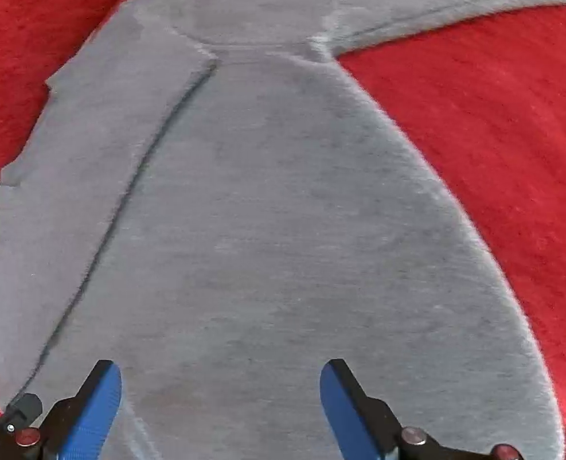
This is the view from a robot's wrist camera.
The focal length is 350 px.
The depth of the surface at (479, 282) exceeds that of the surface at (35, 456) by 73 mm.
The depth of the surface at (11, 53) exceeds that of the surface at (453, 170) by 63 mm.
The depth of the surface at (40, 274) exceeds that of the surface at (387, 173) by 90 mm.
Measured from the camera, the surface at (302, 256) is 151 mm away.
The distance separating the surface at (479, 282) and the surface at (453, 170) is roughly 46 mm.
